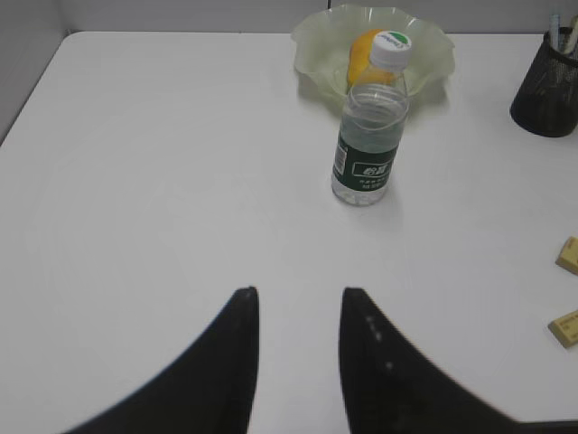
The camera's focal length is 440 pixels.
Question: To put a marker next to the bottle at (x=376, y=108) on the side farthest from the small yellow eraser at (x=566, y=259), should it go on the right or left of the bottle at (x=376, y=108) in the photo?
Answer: Left.

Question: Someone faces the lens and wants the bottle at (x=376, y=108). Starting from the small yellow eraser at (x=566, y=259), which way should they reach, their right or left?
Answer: Right.

